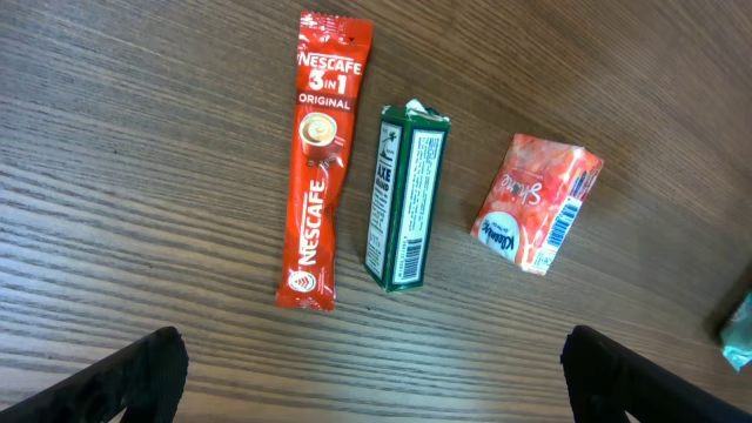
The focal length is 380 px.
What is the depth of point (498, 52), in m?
0.223
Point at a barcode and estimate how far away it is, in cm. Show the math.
Pixel: (568, 213)
Edge pixels: (551, 245), (575, 199)
Apparent span = √((575 − 551)² + (245 − 199)²) = 52 px
Real span ≈ 2.9 cm
Depth = focal length × real span ÷ apparent span = 380 × 2.9 ÷ 52 = 21.2 cm
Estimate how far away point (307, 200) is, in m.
0.200
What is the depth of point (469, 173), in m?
0.244
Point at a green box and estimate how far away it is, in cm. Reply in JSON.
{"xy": [416, 127], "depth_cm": 18.2}
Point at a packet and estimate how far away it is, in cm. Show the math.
Pixel: (549, 169)
Edge pixels: (505, 258), (562, 143)
Apparent span = √((562 − 505)² + (258 − 143)²) = 128 px
Real span ≈ 7.2 cm
Depth = focal length × real span ÷ apparent span = 380 × 7.2 ÷ 128 = 21.4 cm
